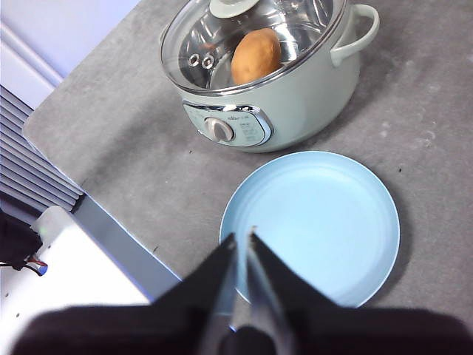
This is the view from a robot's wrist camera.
The gap between the jaw tips and the bare plate at (354, 186) is about 11 inches.
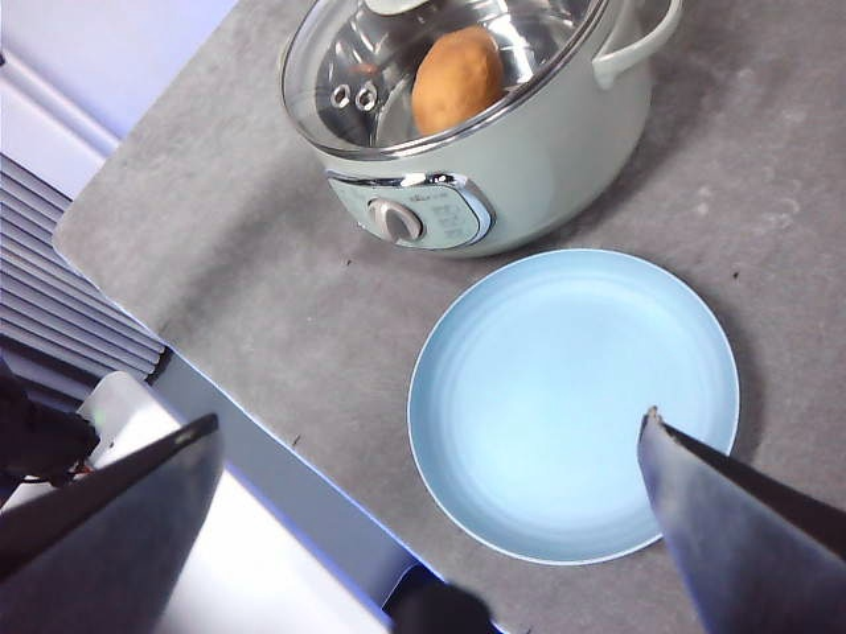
The gap between the jaw tips and the plate at (567, 395) is about 10 inches.
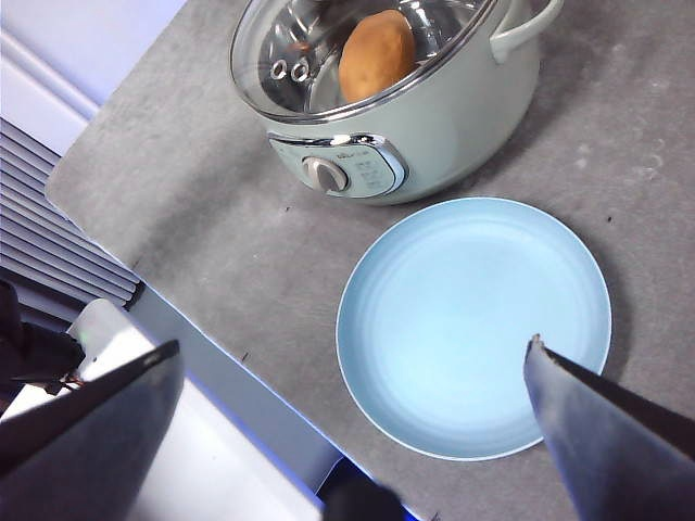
The gap between the jaw tips and the potato at (377, 52) is about 13 inches.
